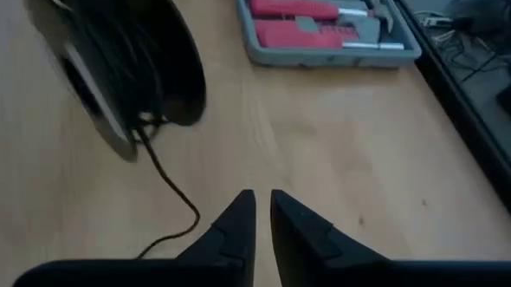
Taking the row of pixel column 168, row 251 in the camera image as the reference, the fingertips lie above it.
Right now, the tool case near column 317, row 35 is 23.8 centimetres from the gripper tips.
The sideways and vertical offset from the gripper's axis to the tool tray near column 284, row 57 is 3.7 centimetres to the right and 4.6 centimetres up.
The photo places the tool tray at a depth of 27.7 centimetres.
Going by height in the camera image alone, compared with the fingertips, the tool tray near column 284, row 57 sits higher.
